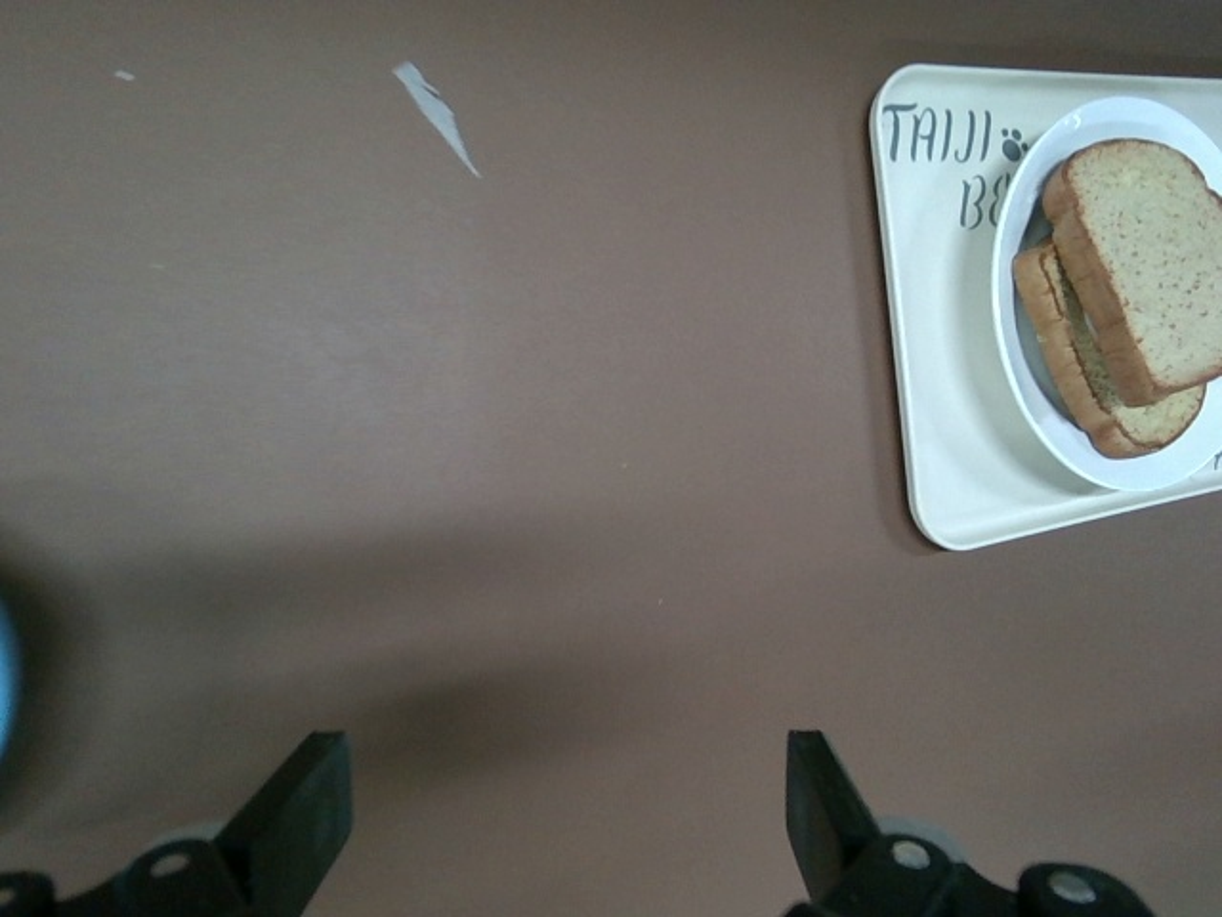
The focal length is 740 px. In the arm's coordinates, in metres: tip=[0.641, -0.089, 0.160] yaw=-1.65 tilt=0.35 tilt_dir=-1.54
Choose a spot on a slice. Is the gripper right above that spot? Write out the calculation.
Slice: at (1121, 430)
Spot straight below the gripper: (461, 592)
Error right in the picture: about 0.360 m
Error up in the picture: about 0.066 m
Picture right, in the arm's axes = (cos(yaw), sin(yaw)) = (cos(-1.65), sin(-1.65)) = (-0.079, -0.997)
Picture up, in the arm's axes = (-sin(yaw), cos(yaw)) = (0.997, -0.079)
Move = error right * picture right + error up * picture up = 0.360 * (-0.079, -0.997) + 0.066 * (0.997, -0.079) = (0.037, -0.364) m
Goal = tip + move = (0.641, -0.089) + (0.037, -0.364) = (0.678, -0.453) m
Length of the move = sqrt(0.037^2 + (-0.364)^2) = 0.366 m
Lined up (within 0.02 m)? 0.366 >= 0.02, so no
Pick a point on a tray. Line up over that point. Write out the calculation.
Tray: at (951, 128)
Spot straight below the gripper: (461, 592)
Error right in the picture: about 0.280 m
Error up in the picture: about 0.237 m
Picture right, in the arm's axes = (cos(yaw), sin(yaw)) = (cos(-1.65), sin(-1.65)) = (-0.079, -0.997)
Picture up, in the arm's axes = (-sin(yaw), cos(yaw)) = (0.997, -0.079)
Move = error right * picture right + error up * picture up = 0.280 * (-0.079, -0.997) + 0.237 * (0.997, -0.079) = (0.214, -0.298) m
Goal = tip + move = (0.641, -0.089) + (0.214, -0.298) = (0.855, -0.387) m
Length of the move = sqrt(0.214^2 + (-0.298)^2) = 0.367 m
Lined up to begin with (within 0.02 m)? 0.367 >= 0.02, so no
